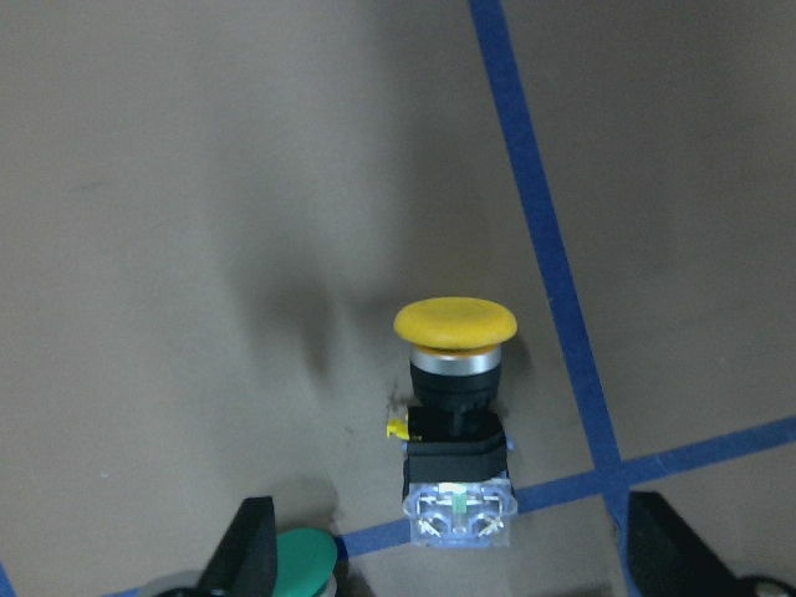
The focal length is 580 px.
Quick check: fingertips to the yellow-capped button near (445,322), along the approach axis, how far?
1.2 centimeters in the pointing direction.
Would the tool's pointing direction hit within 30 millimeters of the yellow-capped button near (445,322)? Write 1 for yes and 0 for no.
0
